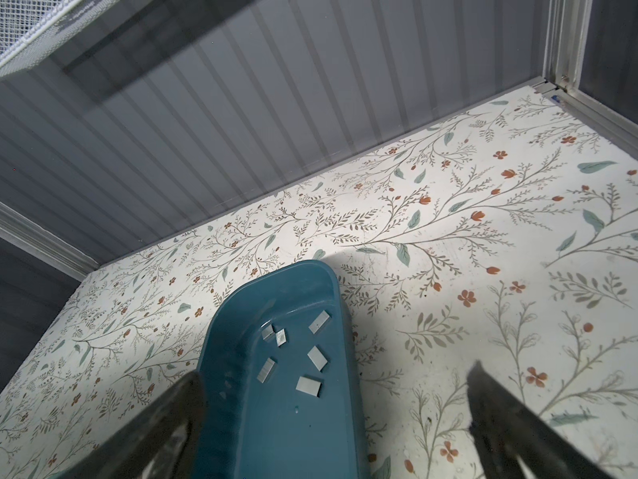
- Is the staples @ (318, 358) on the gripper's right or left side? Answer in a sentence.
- With respect to the fingers, the staples @ (318, 358) is located on the left.
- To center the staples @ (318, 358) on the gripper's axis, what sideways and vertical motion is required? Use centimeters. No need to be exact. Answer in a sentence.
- It's 2 centimeters left and 16 centimeters down in the gripper's frame.
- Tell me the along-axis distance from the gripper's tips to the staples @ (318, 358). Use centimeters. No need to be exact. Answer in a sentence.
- Moving straight along its axis, the tool tip reaches the level of the staples @ (318, 358) after 14 centimeters.
